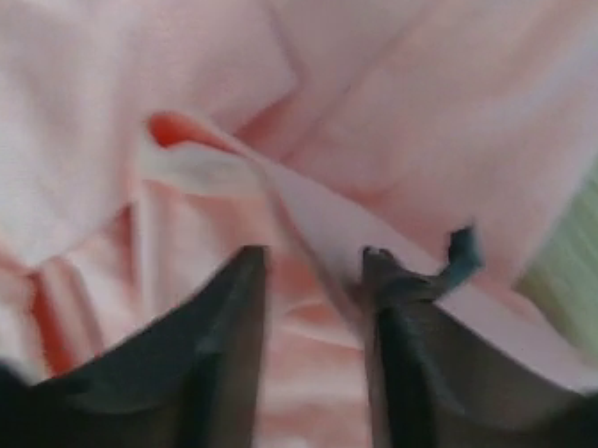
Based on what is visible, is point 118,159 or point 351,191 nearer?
point 118,159

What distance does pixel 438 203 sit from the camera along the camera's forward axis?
0.624 feet

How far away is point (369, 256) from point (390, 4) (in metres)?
0.068

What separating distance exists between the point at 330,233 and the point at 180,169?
0.036m

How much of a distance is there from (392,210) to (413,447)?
0.399 feet

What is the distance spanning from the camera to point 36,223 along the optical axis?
0.165 metres

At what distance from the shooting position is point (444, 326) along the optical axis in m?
0.100

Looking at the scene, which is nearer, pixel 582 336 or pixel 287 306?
pixel 287 306

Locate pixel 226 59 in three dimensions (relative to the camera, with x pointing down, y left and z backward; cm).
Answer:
(-3.9, 1.7, -16.3)

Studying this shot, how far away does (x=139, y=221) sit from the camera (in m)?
0.158

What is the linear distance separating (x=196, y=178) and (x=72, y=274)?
0.045 metres

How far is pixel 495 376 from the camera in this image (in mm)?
82

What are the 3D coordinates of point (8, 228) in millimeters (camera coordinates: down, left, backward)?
(1, 69, -167)

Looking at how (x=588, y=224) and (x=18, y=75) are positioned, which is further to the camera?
(x=588, y=224)

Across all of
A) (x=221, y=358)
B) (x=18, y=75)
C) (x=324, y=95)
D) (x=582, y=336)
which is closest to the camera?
(x=221, y=358)

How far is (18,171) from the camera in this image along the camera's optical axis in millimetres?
160

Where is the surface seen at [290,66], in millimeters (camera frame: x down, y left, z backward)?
(-39, 2, -171)

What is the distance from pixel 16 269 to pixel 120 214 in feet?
0.102

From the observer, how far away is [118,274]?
0.169 m

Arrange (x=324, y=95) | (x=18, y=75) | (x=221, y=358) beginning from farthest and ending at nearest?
(x=324, y=95) → (x=18, y=75) → (x=221, y=358)

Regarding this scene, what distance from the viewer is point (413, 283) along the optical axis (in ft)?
0.395

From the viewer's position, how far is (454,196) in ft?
0.623

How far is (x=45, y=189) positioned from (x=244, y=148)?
48mm
